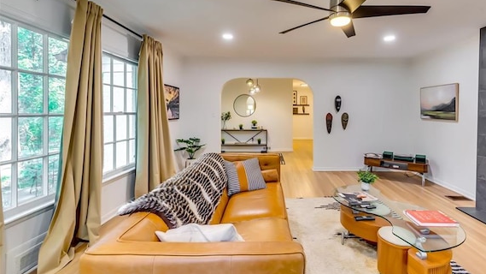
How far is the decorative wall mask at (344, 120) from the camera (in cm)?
552.9
